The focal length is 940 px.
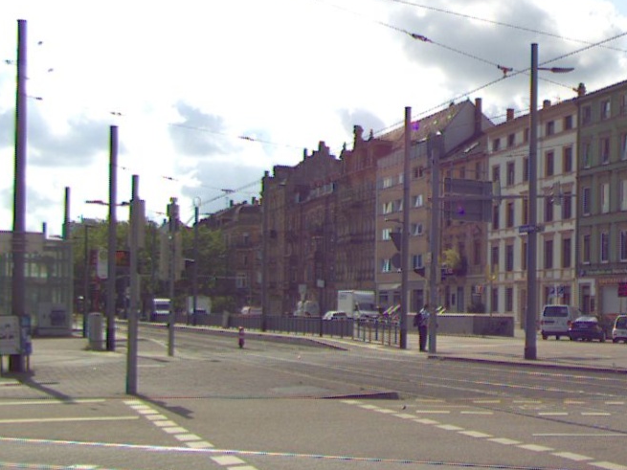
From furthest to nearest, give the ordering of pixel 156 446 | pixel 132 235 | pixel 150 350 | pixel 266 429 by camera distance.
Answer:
pixel 132 235
pixel 150 350
pixel 266 429
pixel 156 446

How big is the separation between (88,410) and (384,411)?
403 cm

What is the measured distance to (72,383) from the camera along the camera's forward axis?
752 inches

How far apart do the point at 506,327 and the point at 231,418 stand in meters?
49.5

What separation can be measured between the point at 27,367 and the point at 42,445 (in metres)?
13.5

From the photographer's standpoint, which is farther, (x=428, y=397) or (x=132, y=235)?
(x=132, y=235)

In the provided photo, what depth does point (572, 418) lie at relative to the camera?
12701mm

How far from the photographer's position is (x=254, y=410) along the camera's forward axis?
13502 millimetres

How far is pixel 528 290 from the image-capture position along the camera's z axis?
75888mm

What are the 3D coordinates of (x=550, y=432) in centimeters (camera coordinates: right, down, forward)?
(291, 233, 1124)

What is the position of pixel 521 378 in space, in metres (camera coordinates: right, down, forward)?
(4.62, 3.07, 20.57)

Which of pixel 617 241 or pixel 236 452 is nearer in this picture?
pixel 236 452

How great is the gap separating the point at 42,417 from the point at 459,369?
43.2 ft

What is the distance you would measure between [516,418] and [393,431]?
222 cm

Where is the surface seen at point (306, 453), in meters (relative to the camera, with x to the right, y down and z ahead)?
(-0.05, 2.11, 9.60)

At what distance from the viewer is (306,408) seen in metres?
13.9

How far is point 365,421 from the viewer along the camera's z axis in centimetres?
1249

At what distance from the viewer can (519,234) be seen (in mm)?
77538

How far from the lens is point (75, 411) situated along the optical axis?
13783 millimetres

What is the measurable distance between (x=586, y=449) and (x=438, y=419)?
3005mm

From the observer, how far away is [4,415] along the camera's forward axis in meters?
13.3

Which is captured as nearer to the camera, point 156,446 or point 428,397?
point 156,446

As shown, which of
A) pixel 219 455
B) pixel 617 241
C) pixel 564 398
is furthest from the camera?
pixel 617 241
